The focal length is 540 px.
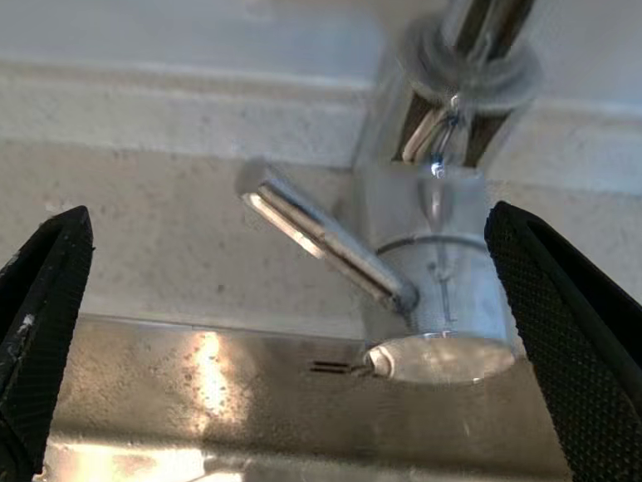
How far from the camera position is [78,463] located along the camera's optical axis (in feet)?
1.207

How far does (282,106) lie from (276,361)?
0.126 metres

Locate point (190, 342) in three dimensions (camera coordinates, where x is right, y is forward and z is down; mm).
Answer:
(-62, 249, 48)

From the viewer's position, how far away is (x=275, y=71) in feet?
0.840

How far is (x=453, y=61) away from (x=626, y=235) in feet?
0.560

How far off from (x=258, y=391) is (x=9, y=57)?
0.703 feet

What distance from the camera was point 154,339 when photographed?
0.246 m

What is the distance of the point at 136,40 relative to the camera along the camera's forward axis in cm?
23.5

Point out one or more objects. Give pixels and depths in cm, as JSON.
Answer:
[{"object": "thin lever", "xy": [323, 234], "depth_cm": 14.3}]

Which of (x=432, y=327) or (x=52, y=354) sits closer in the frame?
(x=52, y=354)

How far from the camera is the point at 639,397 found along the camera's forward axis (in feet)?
0.263

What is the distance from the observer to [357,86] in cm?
26.6

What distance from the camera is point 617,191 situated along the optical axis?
0.305 m

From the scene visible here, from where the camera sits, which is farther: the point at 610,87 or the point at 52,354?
the point at 610,87

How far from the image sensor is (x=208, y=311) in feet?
0.780

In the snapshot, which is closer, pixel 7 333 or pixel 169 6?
pixel 7 333

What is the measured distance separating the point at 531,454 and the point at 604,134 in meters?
0.224

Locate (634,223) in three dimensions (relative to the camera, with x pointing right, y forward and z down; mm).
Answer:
(156, 296, -9)
